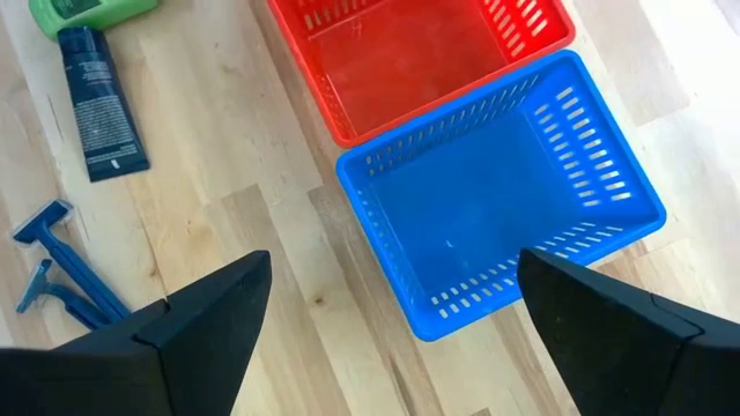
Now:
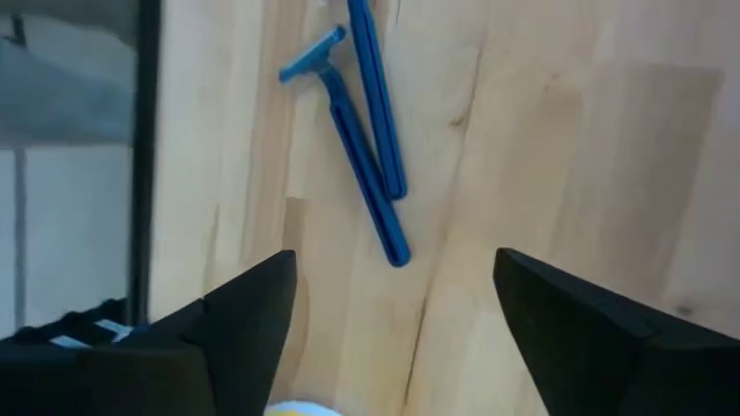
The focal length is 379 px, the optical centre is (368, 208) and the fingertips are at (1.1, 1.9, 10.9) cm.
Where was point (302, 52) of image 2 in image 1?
[25, 289]
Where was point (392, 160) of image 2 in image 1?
[120, 316]
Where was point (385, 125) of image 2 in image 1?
[105, 301]
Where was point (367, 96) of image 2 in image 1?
[84, 291]
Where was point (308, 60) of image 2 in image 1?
[30, 291]
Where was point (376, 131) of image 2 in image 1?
[102, 307]
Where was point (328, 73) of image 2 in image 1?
[54, 288]
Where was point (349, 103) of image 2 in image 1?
[80, 298]
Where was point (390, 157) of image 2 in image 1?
[117, 316]
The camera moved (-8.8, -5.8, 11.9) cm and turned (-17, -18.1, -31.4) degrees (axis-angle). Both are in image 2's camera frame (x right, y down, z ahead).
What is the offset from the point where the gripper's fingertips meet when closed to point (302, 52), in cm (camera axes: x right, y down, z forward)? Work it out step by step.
Same point in image 1: (25, 289)
Lens distortion: too large to triangulate
Estimated depth ≈ 19.5 cm
Right of the camera = (x - centre x) × depth / focal length = (302 - 368) × 19.5 / 379 = -3.4 cm
Down from the camera = (y - centre y) × depth / focal length = (52 - 208) × 19.5 / 379 = -8.0 cm
Offset = (right, down, depth) - fingertips = (-3.4, -8.0, 19.5) - (1.1, 1.9, 10.9) = (-4.5, -9.9, 8.6) cm
Between the fingers? no
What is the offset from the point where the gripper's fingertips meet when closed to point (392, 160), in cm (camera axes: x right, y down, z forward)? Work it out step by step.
Same point in image 1: (120, 316)
Lens distortion: small
Without the rotation = (120, 316) rotated by (17, 18.1, 31.4) degrees = (272, 103)
Shift in x = 272 - 392 = -120 px
Pixels from centre = 272 - 368 = -96 px
Depth = (focal length × move right - pixels from centre × move ahead) / shift = (379 × (-8.8) - (-96) × 11.9) / (-120) = (-3335.2 - (-1142.4)) / (-120) = -2192.8 / (-120) = 18.3 cm
Right of the camera = (x - centre x) × depth / focal length = (392 - 368) × 18.3 / 379 = 1.2 cm
Down from the camera = (y - centre y) × depth / focal length = (160 - 208) × 18.3 / 379 = -2.3 cm
Offset = (right, down, depth) - fingertips = (1.2, -2.3, 18.3) - (1.1, 1.9, 10.9) = (0.1, -4.2, 7.4) cm
Between the fingers? no
